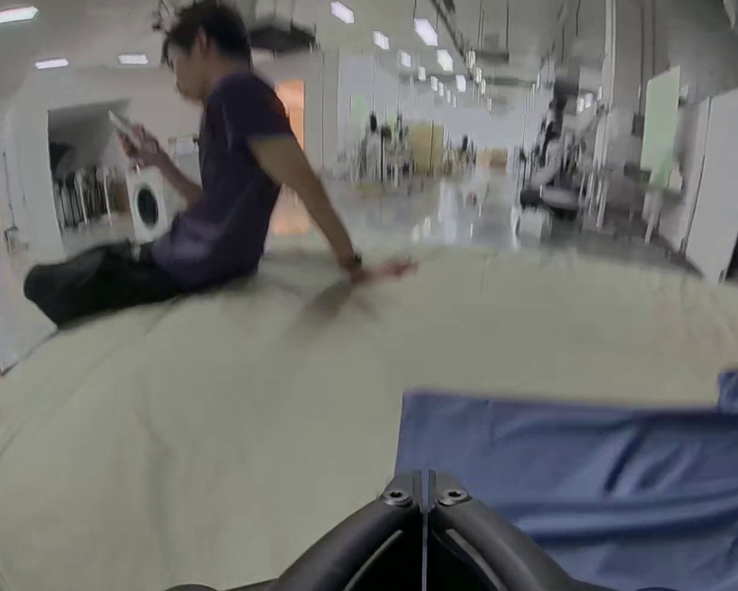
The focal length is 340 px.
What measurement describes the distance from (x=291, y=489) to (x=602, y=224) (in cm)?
442.7

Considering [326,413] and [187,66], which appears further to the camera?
[187,66]

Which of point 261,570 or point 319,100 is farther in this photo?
point 319,100

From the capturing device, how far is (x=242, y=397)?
0.392m

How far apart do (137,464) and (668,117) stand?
15.433 feet

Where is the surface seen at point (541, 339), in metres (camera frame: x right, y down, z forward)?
(0.267, 0.066, 0.480)

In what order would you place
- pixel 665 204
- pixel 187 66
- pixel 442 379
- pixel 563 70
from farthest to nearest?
pixel 563 70
pixel 665 204
pixel 187 66
pixel 442 379

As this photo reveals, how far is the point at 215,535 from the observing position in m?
0.224

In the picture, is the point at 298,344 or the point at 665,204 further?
the point at 665,204

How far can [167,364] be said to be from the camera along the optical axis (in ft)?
1.507

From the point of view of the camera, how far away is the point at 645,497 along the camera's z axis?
0.678 feet

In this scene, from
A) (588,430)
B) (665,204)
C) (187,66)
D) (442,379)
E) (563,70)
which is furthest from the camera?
(563,70)

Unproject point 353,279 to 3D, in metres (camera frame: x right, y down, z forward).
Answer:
(-0.033, -0.035, 0.731)

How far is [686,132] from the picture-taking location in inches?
91.76

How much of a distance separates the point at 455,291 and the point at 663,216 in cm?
424.1

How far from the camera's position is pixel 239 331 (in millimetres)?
539

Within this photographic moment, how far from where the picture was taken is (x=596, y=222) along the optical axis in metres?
3.437

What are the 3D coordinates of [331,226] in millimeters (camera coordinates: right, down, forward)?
(-79, -144, 702)

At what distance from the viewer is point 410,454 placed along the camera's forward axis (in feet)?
0.986

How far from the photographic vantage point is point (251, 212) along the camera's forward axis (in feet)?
2.134

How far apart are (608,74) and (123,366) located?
6.598 meters

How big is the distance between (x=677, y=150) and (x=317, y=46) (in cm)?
662.7

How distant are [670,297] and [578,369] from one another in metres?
0.501
